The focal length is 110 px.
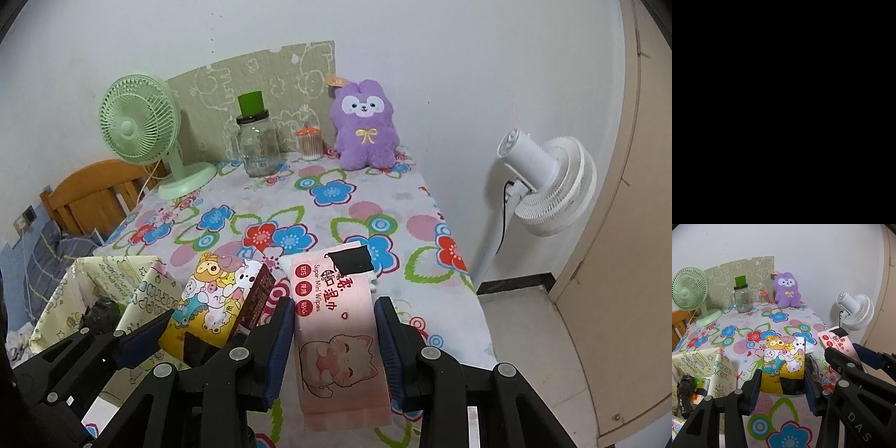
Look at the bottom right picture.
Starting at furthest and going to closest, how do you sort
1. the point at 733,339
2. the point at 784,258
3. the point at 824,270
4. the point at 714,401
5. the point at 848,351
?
1. the point at 824,270
2. the point at 784,258
3. the point at 733,339
4. the point at 848,351
5. the point at 714,401

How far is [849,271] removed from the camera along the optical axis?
0.599m

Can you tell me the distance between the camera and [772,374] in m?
0.104

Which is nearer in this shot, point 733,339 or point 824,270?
point 733,339

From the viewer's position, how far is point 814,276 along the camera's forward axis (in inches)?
23.76

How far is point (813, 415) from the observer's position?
16.3 centimetres

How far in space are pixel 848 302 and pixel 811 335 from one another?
17.05 inches

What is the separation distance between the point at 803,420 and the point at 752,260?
70.7 centimetres

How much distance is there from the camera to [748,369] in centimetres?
25.3

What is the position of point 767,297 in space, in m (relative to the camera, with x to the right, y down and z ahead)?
(-0.093, -0.213, 0.559)

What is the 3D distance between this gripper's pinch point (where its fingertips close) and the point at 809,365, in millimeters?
120

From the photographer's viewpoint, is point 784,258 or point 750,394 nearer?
point 750,394

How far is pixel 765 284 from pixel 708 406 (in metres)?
0.647

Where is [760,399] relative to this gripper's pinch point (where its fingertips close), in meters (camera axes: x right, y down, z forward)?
(-0.047, 0.089, 0.066)

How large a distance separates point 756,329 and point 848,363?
35.5 centimetres

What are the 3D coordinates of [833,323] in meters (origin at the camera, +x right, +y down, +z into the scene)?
(0.451, -0.117, 0.890)

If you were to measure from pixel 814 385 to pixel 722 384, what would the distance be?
0.478 feet

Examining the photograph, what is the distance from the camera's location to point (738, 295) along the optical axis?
0.451 metres

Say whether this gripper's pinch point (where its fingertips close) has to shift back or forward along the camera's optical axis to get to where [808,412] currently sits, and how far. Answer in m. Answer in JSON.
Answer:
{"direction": "forward", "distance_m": 0.041}

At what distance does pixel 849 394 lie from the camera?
0.041 metres

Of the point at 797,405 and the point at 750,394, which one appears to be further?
the point at 797,405

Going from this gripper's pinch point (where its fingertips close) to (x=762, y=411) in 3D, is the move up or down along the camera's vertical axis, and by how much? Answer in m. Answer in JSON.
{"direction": "down", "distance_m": 0.106}

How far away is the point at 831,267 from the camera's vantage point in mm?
573

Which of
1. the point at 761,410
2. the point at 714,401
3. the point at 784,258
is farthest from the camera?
the point at 784,258

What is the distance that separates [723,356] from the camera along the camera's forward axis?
0.178 m

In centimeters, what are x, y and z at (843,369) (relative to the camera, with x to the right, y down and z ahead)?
(5.2, 2.7, 7.8)

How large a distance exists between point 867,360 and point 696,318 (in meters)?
0.822
